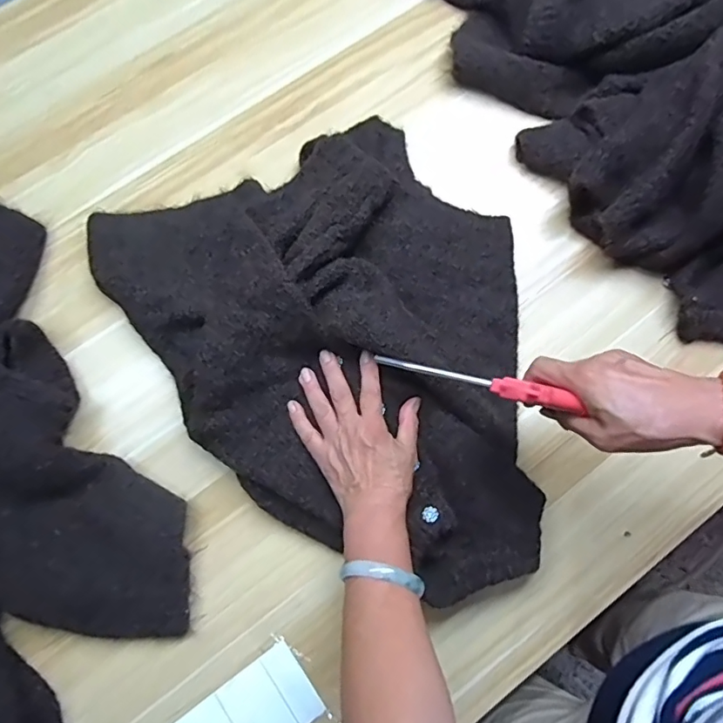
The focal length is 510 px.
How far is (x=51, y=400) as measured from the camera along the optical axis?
1.640 ft

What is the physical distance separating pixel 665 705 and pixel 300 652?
0.315 metres

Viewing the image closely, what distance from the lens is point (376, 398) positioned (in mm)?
492

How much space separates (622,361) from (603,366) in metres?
0.015

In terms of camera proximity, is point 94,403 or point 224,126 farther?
point 224,126

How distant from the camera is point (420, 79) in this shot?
0.619m

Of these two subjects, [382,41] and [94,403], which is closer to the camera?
[94,403]

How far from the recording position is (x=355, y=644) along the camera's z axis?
35.9 cm

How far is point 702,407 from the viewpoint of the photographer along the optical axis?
0.341 m

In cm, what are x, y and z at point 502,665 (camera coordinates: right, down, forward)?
(13.7, 29.5, 49.1)

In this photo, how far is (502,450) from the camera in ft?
1.624

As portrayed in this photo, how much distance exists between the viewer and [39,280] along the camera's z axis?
1.846ft

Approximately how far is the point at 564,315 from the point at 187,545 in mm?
470

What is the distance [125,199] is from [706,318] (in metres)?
0.657

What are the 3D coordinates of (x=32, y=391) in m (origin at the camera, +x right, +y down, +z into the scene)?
(-0.320, 0.029, 0.492)

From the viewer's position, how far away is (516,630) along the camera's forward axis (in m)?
0.501

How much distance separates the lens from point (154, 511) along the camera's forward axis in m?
0.486

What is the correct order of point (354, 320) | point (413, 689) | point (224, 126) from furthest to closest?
point (224, 126)
point (354, 320)
point (413, 689)

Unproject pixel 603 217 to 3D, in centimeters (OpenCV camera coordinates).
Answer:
(25.7, -15.3, 53.8)

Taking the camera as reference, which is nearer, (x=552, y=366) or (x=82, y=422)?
(x=552, y=366)

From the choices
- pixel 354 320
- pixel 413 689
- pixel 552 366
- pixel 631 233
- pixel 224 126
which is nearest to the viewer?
pixel 413 689

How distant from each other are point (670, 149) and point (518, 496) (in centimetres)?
37.9

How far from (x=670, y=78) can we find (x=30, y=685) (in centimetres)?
86.2
